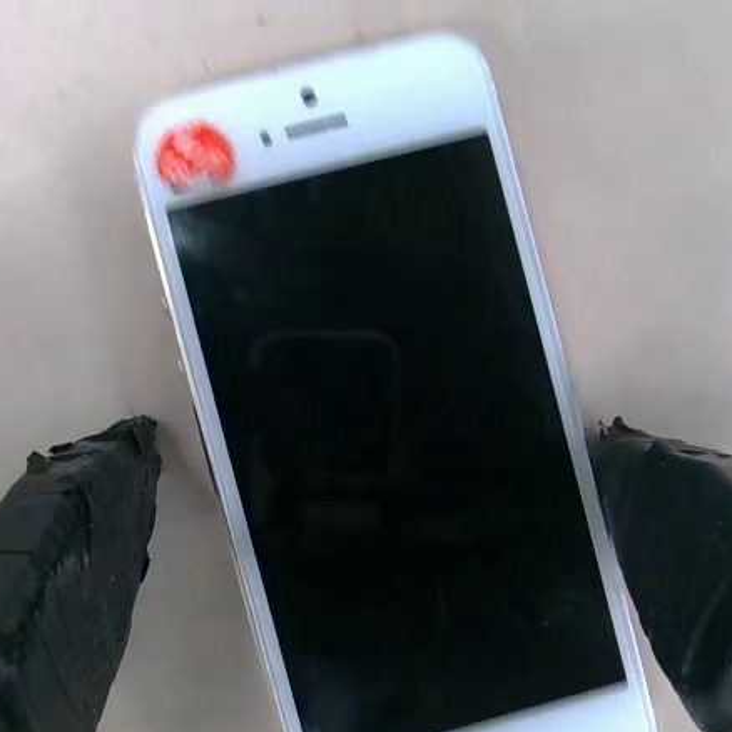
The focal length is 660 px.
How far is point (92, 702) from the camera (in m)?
0.072
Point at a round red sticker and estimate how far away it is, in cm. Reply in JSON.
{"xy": [196, 151], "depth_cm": 9.3}
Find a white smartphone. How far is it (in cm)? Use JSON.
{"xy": [378, 455], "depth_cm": 9.3}
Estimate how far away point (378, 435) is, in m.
0.093
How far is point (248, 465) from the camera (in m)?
0.092
